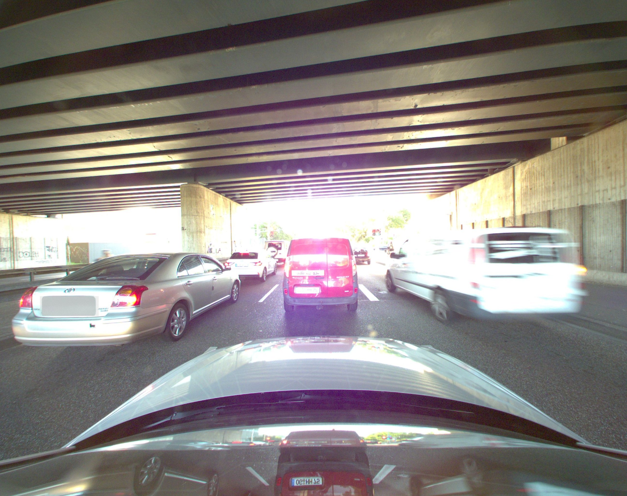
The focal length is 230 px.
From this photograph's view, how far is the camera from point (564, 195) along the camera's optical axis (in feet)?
26.6

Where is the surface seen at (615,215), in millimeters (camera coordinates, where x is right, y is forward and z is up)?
(8533, 6738, 879)

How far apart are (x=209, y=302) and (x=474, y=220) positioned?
45.0 ft

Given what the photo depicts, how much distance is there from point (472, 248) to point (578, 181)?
289 inches

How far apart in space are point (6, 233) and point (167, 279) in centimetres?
2819

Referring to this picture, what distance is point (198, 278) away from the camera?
4594 millimetres

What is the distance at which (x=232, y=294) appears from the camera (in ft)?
20.5

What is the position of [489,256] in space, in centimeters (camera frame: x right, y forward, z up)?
(267, 365, -15)

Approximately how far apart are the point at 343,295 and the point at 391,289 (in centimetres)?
305

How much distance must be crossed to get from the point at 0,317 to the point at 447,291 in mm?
9038

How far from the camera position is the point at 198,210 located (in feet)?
41.3

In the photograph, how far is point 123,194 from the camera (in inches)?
641

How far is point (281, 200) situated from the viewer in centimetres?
1956

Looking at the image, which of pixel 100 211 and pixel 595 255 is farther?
pixel 100 211

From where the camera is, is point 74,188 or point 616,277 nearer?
point 616,277

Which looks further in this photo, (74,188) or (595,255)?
(74,188)

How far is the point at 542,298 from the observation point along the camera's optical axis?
3.60 meters

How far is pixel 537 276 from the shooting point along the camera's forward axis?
11.7 ft

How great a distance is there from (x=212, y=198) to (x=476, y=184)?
14.9m

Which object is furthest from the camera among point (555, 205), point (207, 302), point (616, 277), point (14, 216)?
point (14, 216)

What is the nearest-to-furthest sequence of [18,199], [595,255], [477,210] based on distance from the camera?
[595,255]
[477,210]
[18,199]

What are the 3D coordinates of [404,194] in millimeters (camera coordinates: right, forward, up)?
(6716, 18125, 3972)

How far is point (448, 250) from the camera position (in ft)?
15.0
